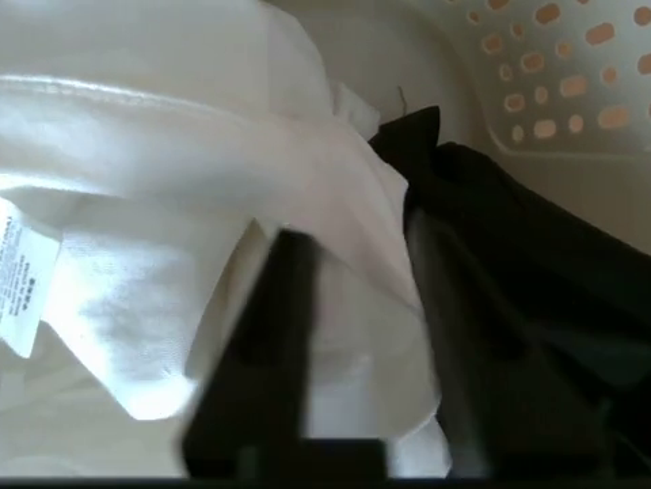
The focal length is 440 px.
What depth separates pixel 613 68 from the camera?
0.339 metres

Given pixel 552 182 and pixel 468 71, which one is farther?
pixel 468 71

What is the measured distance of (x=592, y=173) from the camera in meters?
0.366

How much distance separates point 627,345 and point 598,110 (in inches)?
10.37

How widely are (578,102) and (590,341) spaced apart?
27.6 cm

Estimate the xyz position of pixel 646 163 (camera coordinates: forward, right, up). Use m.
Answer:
(0.328, 0.243, 0.061)

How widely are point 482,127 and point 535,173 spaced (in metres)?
0.080

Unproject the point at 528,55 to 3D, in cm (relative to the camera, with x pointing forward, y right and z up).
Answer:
(39.5, 18.3, 17.1)

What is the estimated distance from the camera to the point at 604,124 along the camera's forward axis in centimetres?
35.8

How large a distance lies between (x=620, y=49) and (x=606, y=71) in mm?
18

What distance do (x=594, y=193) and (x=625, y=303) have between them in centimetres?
21.8

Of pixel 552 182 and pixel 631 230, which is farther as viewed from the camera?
pixel 552 182

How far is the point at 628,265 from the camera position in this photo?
0.186 metres

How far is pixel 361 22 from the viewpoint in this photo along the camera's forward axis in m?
0.439

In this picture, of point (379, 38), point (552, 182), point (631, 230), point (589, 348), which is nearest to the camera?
point (589, 348)

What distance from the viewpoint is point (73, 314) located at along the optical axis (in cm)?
13.3

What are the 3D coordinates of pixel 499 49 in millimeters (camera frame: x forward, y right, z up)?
(414, 165, 184)

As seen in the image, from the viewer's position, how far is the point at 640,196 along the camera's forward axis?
326 millimetres

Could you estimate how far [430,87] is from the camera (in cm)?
46.4

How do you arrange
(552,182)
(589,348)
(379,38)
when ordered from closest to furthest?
1. (589,348)
2. (552,182)
3. (379,38)

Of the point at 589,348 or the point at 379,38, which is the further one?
the point at 379,38

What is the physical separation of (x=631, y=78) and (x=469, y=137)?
0.521ft

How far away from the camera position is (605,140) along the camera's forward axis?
0.359 meters
